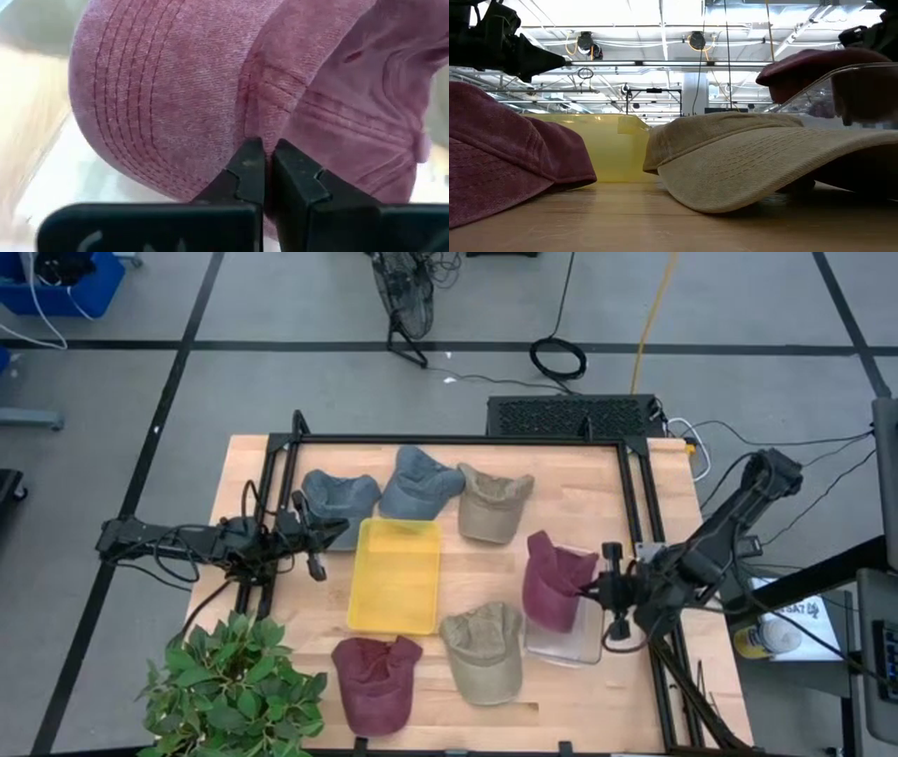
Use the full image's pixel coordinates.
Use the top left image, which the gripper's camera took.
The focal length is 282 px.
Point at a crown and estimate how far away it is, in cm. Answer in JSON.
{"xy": [257, 122], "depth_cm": 9.4}
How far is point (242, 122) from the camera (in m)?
0.098
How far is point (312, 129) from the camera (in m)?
0.130
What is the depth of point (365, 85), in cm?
13.7
